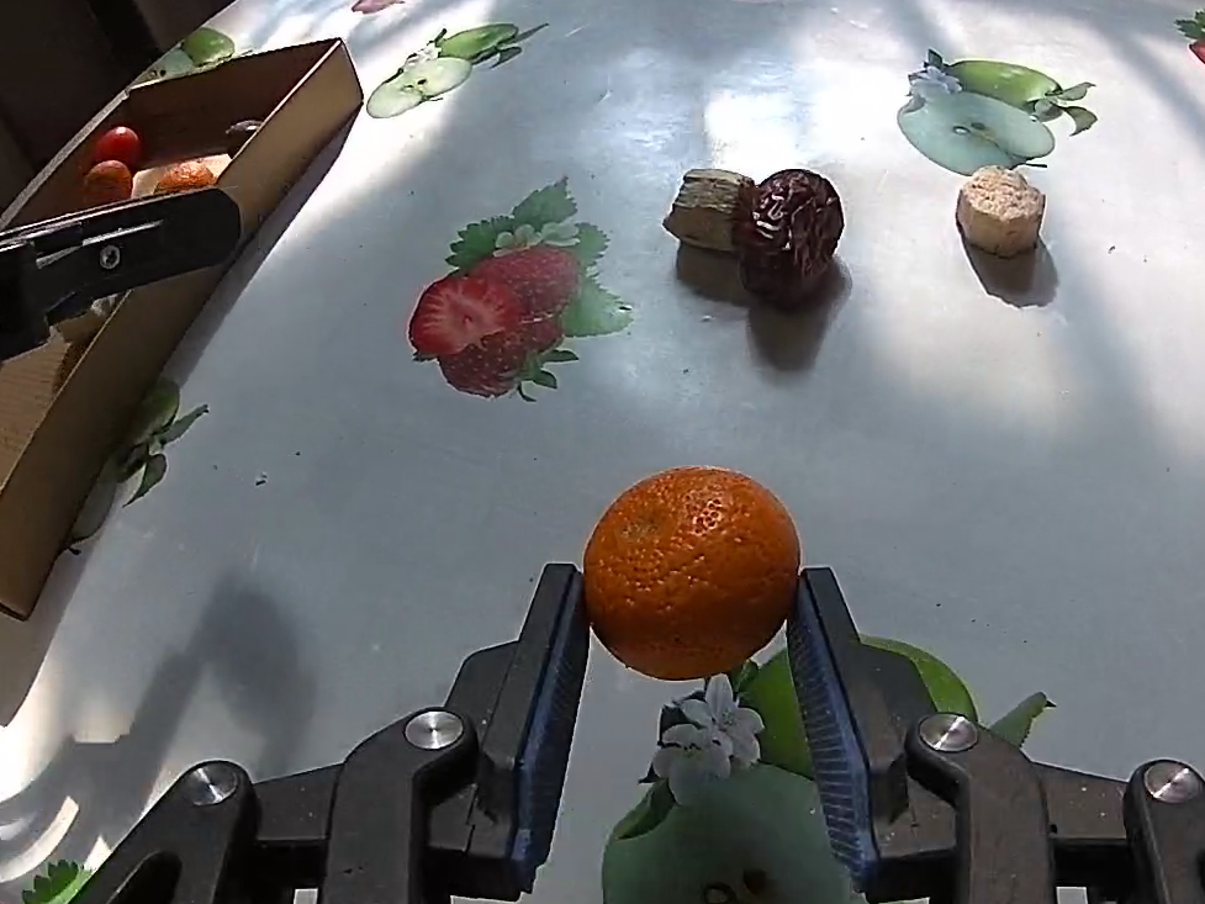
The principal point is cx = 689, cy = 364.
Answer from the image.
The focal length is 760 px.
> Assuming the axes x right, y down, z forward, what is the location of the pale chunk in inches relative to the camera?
(0.3, -2.1, 8.6)
